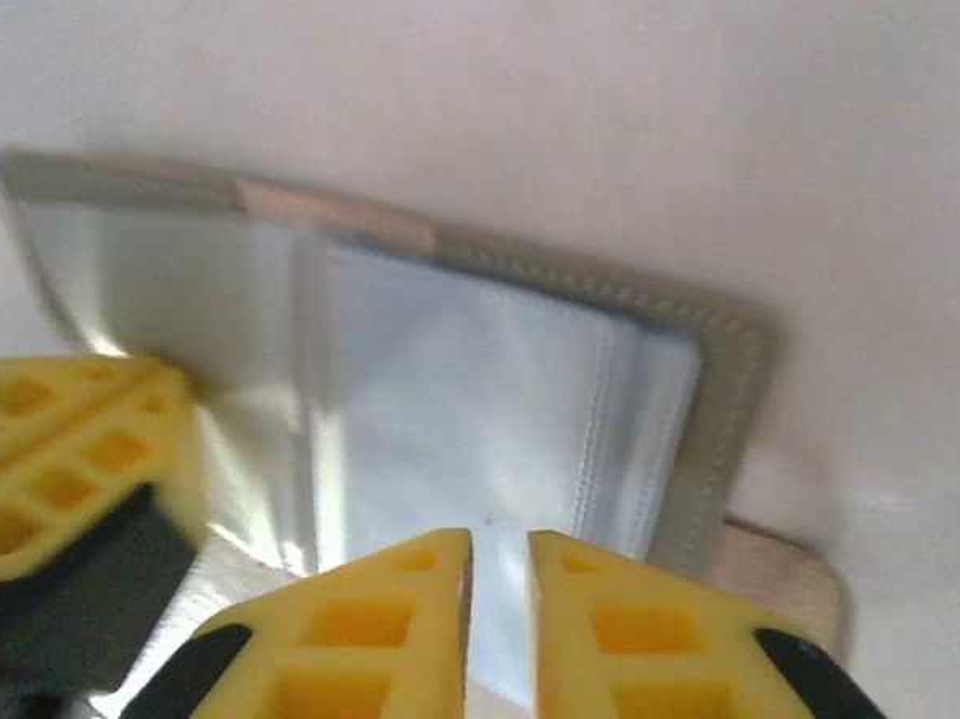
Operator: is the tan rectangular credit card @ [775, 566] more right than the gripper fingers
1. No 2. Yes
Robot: 2. Yes
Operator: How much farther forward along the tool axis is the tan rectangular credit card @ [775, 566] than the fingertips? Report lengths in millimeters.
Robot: 11 mm.
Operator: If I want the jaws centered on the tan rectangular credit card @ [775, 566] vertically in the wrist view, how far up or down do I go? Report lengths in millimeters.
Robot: Down 14 mm.
